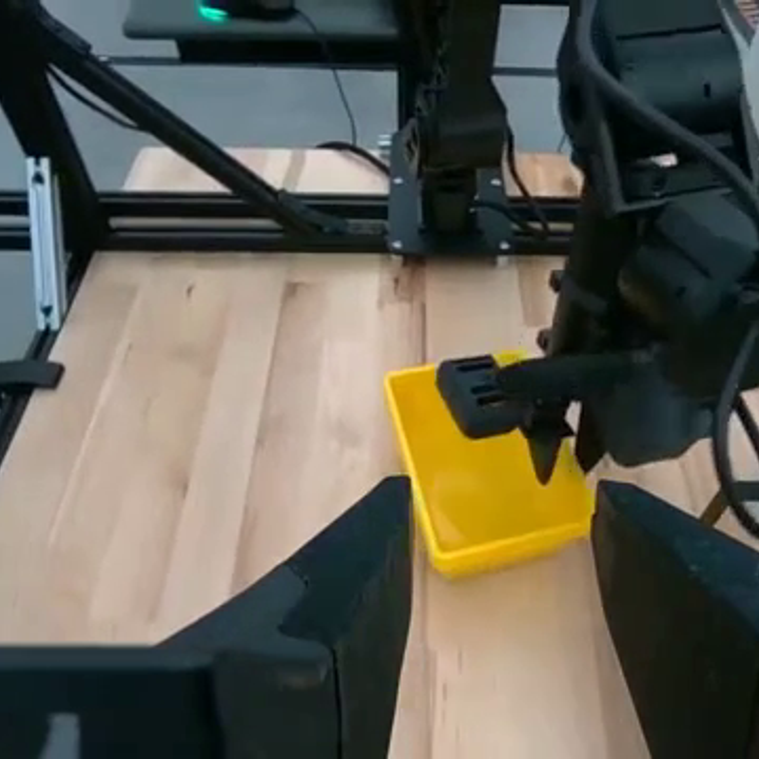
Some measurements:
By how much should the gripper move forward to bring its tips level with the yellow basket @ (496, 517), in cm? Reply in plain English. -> Approximately 35.8 cm.
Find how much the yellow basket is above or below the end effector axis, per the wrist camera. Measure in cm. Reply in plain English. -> Shift 22.4 cm down to line up.
